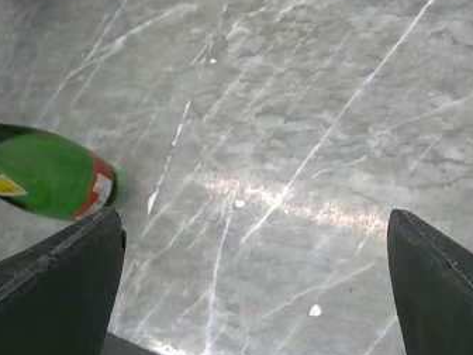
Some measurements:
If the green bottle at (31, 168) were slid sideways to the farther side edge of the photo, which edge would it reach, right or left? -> right
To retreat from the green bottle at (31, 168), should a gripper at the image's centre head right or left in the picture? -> right
